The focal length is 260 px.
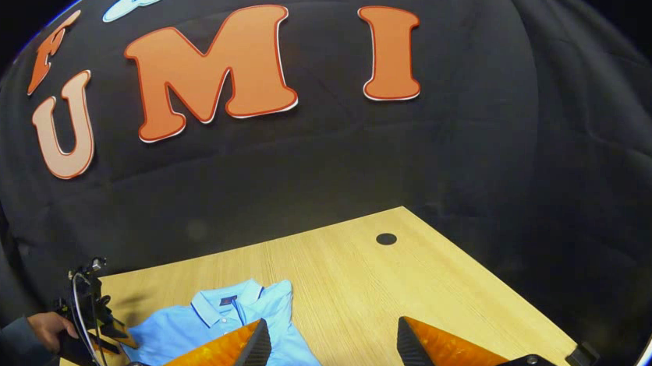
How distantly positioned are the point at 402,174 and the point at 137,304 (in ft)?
2.577

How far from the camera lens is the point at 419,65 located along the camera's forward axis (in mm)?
508

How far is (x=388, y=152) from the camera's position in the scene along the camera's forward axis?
2.014 feet

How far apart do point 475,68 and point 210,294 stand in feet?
2.988

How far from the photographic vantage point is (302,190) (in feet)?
1.968

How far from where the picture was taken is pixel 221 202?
551 mm

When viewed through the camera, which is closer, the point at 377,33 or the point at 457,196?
the point at 377,33

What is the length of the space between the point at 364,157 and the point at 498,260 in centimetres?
60.1

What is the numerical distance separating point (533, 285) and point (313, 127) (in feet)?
2.895

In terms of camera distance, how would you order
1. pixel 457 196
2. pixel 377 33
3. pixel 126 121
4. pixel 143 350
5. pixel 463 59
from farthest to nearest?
pixel 457 196
pixel 463 59
pixel 377 33
pixel 126 121
pixel 143 350

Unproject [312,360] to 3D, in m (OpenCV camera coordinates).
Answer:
(-0.020, 0.277, 0.264)

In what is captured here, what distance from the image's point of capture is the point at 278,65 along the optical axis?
43.7cm

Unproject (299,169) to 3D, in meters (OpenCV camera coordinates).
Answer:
(-0.061, -0.036, 0.571)

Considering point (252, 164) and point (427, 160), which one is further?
point (427, 160)

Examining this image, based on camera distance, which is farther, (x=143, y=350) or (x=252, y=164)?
(x=252, y=164)

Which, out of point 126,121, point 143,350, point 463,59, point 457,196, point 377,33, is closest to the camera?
point 143,350

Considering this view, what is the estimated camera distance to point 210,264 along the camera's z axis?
1.831ft

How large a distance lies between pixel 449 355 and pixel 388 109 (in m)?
0.561

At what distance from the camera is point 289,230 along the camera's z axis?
0.646m

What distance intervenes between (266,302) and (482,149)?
0.687 metres

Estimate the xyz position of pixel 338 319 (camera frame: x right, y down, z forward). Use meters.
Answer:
(0.021, 0.250, 0.349)

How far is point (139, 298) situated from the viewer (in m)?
0.417

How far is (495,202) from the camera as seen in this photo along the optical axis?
2.042 feet
